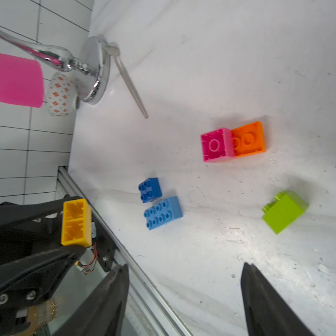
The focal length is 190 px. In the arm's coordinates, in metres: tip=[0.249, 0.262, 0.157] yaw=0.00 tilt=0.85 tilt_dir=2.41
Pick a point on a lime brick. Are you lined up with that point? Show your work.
Lime brick: pixel (284, 211)
Where the gripper would land, going straight down: (270, 225)
Error right in the picture ~ 0.021 m
Error up in the picture ~ 0.020 m
Picture right, in the arm's axes = (cos(yaw), sin(yaw)) = (cos(0.00), sin(0.00)) = (1.000, 0.000)
Picture up, in the arm's axes = (-sin(yaw), cos(yaw)) = (0.000, 1.000)
Move = error right * picture right + error up * picture up = 0.021 * (1.000, 0.000) + 0.020 * (0.000, 1.000) = (0.021, 0.020) m
Target = tip + move = (0.249, 0.262) + (0.021, 0.020) = (0.270, 0.282) m
Length of the move = sqrt(0.021**2 + 0.020**2) = 0.029 m
Lined up (within 0.02 m)? 0.029 >= 0.02, so no
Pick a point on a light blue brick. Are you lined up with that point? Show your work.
Light blue brick: pixel (162, 216)
Where the gripper would land, going straight down: (270, 225)
Error right in the picture ~ -0.147 m
Error up in the picture ~ -0.006 m (measured in the arm's xy plane; from this camera angle, the point appears above the landing spot)
Picture right, in the arm's axes = (cos(yaw), sin(yaw)) = (cos(0.00), sin(0.00)) = (1.000, 0.000)
Picture up, in the arm's axes = (-sin(yaw), cos(yaw)) = (0.000, 1.000)
Move = error right * picture right + error up * picture up = -0.147 * (1.000, 0.000) + (-0.006) * (0.000, 1.000) = (-0.147, -0.006) m
Target = tip + move = (0.249, 0.262) + (-0.147, -0.006) = (0.102, 0.256) m
Length of the move = sqrt((-0.147)**2 + (-0.006)**2) = 0.147 m
Lined up (within 0.02 m)? 0.147 >= 0.02, so no
